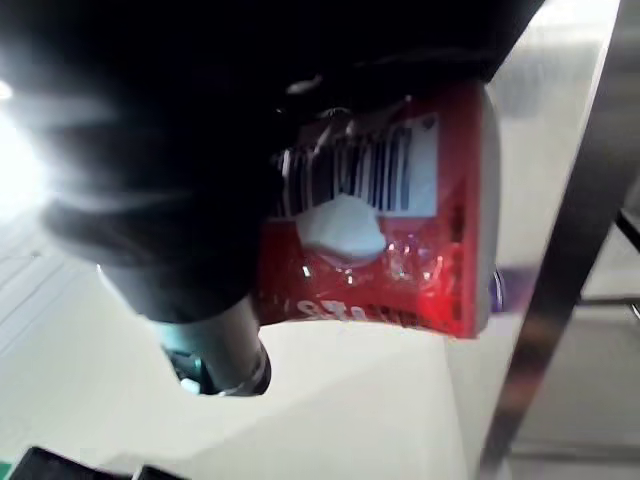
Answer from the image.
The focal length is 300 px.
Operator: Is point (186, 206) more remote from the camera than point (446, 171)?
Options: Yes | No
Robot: No
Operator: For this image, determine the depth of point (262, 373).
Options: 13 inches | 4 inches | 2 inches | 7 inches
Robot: 4 inches
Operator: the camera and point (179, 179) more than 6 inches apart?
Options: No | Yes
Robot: No
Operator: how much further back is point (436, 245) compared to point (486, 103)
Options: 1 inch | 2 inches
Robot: 1 inch
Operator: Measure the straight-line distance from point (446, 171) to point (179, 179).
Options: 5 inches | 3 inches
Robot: 3 inches
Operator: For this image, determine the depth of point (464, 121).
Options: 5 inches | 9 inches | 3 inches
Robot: 3 inches
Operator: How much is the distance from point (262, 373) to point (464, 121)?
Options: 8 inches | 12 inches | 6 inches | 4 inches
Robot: 4 inches
